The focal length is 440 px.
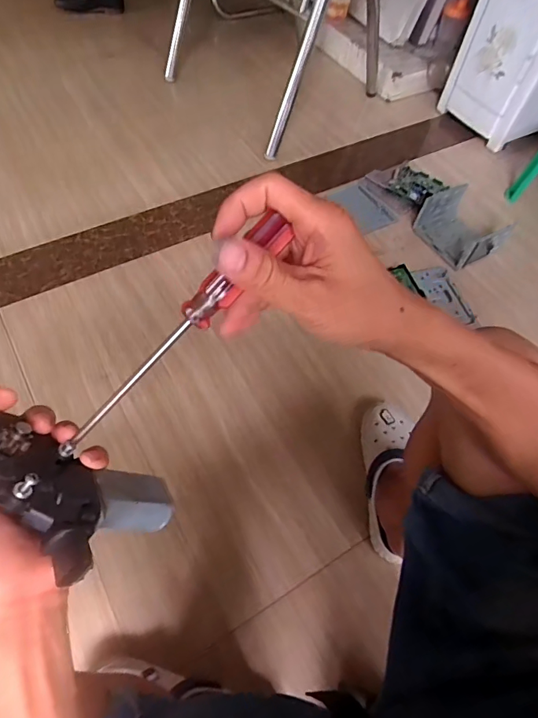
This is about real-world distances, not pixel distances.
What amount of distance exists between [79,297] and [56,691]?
0.869 metres

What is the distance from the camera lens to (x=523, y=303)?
3.342 ft

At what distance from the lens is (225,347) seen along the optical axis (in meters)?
0.951

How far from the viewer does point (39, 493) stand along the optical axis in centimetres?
25.8

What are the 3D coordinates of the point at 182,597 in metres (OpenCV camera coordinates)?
(-0.136, 0.376, 0.701)

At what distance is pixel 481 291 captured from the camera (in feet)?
3.463

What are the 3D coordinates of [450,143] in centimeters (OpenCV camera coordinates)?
(52.5, -62.2, 128.7)

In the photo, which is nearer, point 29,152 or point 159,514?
point 159,514

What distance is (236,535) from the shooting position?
756 mm

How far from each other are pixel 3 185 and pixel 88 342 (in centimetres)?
56.8

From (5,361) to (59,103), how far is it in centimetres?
88.5

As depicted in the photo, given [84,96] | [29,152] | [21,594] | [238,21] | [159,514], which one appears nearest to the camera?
[21,594]

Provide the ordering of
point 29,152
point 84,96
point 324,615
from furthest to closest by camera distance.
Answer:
point 84,96 → point 29,152 → point 324,615

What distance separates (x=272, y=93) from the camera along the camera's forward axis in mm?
1367

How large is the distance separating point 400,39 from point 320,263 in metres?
1.477

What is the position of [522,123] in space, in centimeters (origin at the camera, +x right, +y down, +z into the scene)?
(64.1, -59.4, 112.4)

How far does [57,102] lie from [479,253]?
1269 millimetres

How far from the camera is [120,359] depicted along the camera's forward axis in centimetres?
91.1

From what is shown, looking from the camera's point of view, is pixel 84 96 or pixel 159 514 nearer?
pixel 159 514

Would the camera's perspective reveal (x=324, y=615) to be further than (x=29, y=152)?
No

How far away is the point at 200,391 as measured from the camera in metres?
0.894

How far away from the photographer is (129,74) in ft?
4.737

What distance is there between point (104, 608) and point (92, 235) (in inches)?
32.06
